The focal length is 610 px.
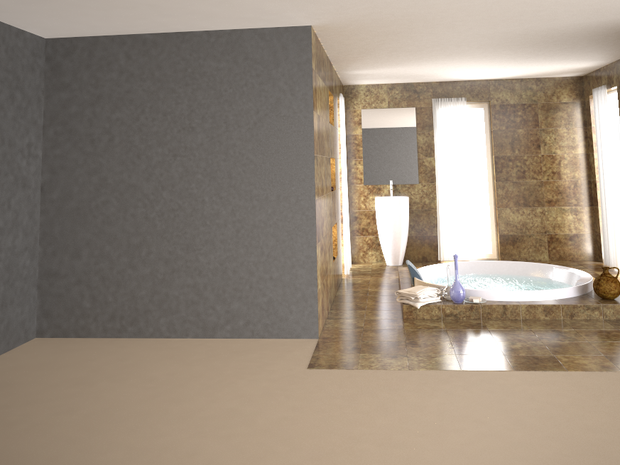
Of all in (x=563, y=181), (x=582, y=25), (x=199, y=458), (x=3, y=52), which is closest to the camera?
(x=199, y=458)

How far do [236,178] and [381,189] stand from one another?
3.99m

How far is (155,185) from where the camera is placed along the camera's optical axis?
5145mm

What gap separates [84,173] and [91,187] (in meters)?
0.14

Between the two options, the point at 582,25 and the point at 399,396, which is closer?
the point at 399,396

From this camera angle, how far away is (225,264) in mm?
5138

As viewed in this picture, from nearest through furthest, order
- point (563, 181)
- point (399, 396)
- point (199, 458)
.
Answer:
1. point (199, 458)
2. point (399, 396)
3. point (563, 181)

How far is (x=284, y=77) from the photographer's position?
194 inches

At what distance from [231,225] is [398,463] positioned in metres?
2.53

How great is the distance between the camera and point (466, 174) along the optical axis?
854cm

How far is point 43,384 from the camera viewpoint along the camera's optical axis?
14.0 ft

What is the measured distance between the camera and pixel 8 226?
4875mm

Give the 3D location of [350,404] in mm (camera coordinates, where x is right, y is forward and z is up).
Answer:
(230, 3766, -936)

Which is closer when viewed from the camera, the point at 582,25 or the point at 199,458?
the point at 199,458

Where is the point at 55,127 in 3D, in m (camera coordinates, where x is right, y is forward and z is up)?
(-2.17, 5.20, 0.88)

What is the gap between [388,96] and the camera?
856cm

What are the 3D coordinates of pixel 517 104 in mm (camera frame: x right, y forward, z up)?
(2895, 8356, 1755)

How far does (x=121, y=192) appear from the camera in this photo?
17.0 feet

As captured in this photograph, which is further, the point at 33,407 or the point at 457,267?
the point at 457,267

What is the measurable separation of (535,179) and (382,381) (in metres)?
5.32

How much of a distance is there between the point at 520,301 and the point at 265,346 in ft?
7.48

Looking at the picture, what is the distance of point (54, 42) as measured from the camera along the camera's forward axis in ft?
16.8

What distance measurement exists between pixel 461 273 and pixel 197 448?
15.1 feet
